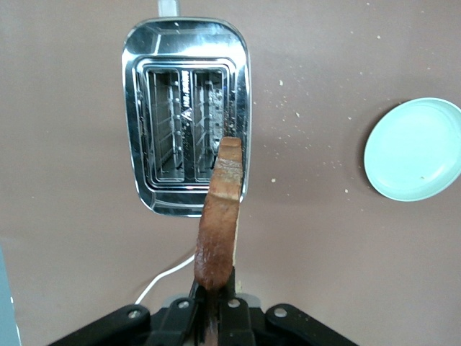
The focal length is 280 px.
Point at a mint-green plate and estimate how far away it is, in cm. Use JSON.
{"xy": [413, 144], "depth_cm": 53.0}
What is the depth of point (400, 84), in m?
0.501
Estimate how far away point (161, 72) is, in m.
0.331
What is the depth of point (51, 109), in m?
0.513
